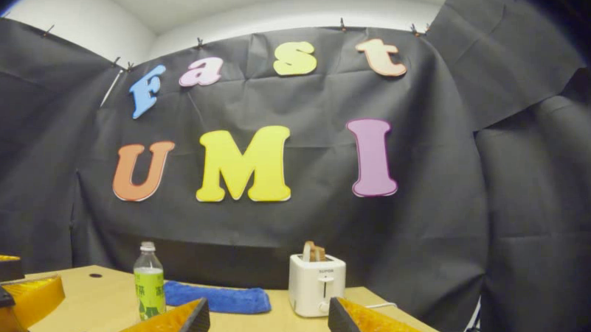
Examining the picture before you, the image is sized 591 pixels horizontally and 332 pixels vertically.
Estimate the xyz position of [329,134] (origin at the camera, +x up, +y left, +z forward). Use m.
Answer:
(0.134, -0.125, 0.852)

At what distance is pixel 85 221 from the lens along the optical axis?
0.789 m

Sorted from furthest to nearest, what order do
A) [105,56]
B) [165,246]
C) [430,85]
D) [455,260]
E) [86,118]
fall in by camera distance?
[105,56]
[86,118]
[430,85]
[165,246]
[455,260]

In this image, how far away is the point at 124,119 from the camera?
39.64 inches

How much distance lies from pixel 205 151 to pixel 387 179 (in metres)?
0.688

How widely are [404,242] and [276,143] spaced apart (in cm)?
60.3

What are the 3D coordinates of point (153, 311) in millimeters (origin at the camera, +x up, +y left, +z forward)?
(-297, 260, 294)

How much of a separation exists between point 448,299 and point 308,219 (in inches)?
24.29

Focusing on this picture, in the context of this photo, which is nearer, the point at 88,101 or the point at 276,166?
the point at 276,166

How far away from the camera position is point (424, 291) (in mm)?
609

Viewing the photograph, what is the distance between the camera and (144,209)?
796 mm

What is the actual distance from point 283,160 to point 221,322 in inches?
24.23

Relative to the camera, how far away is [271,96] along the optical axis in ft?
3.148

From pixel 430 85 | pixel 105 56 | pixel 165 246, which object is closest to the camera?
pixel 165 246

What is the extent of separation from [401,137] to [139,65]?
5.235 ft

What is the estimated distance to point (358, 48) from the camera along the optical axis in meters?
0.999

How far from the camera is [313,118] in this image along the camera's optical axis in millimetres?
890

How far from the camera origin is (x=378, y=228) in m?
0.726

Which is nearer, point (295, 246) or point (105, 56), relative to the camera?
point (295, 246)

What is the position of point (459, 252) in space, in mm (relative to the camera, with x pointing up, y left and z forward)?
(-309, -586, 619)

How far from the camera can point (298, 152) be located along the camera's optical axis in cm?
84.1

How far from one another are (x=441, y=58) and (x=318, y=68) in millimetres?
635
